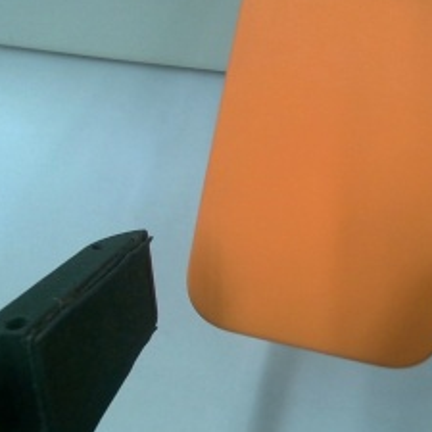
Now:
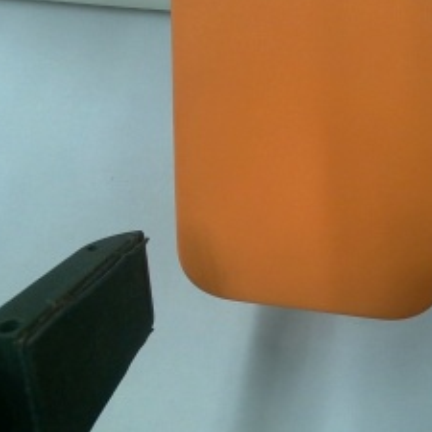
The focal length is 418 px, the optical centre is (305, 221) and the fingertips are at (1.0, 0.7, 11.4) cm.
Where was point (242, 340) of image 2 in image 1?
[253, 377]
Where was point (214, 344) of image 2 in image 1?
[224, 378]
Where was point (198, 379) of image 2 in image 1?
[208, 410]
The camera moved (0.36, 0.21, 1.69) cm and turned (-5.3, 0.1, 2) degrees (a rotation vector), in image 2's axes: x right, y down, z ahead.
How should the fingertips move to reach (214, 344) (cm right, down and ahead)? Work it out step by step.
Same point in image 1: (224, 378)
Lens distortion: small
Without the rotation = (224, 378) rotated by (5.3, -0.1, -2) degrees = (230, 338)
Disparity in x = 230 - 214 = 16 px
Pixels from centre = 230 - 305 = -75 px
Depth = (focal length * move right - pixels from centre * move ahead) / disparity = (418 * 0.36 - (-75) * 1.69) / 16 = (150.48 - (-126.75)) / 16 = 277.23 / 16 = 17.3 cm
Right of the camera = (x - centre x) * depth / focal length = (214 - 305) * 17.3 / 418 = -3.8 cm
Down from the camera = (y - centre y) * depth / focal length = (344 - 221) * 17.3 / 418 = 5.1 cm
From the fingertips = (right, down, depth) - fingertips = (-3.8, 5.1, 17.3) - (1.0, 0.7, 11.4) = (-4.8, 4.4, 5.9) cm
Is that point where the fingertips would close? no
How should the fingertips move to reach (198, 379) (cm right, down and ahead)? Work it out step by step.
Same point in image 1: (208, 410)
Lens distortion: small
Without the rotation = (208, 410) rotated by (5.3, -0.1, -2) degrees = (217, 368)
Disparity in x = 217 - 198 = 19 px
Pixels from centre = 217 - 305 = -88 px
Depth = (focal length * move right - pixels from centre * move ahead) / disparity = (418 * 0.36 - (-88) * 1.69) / 19 = (150.48 - (-148.72)) / 19 = 299.2 / 19 = 15.7 cm
Right of the camera = (x - centre x) * depth / focal length = (198 - 305) * 15.7 / 418 = -4.0 cm
Down from the camera = (y - centre y) * depth / focal length = (379 - 221) * 15.7 / 418 = 5.9 cm
From the fingertips = (right, down, depth) - fingertips = (-4.0, 5.9, 15.7) - (1.0, 0.7, 11.4) = (-5.0, 5.2, 4.3) cm
Is that point where the fingertips would close? no
